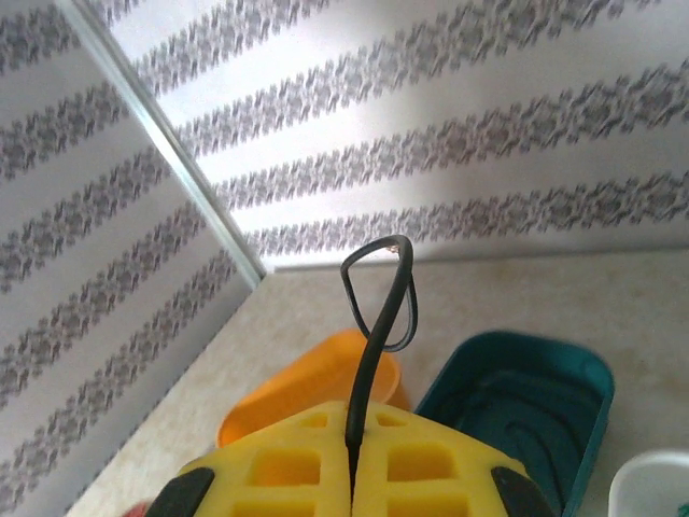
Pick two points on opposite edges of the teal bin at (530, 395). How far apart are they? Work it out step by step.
Physical size: about 17.1 cm
Opposite edges: (457, 348), (596, 449)
Size in the image = sqrt((596 - 457)^2 + (449 - 348)^2) = 172 px
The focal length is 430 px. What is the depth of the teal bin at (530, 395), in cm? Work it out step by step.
Distance = focal length * physical size / size in the image = 430 * 17.1 / 172 = 42.8 cm
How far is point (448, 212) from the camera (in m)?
0.700
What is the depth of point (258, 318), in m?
0.867
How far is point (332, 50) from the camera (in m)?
0.612
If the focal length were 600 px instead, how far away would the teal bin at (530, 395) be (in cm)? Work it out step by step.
Distance = focal length * physical size / size in the image = 600 * 17.1 / 172 = 59.7 cm
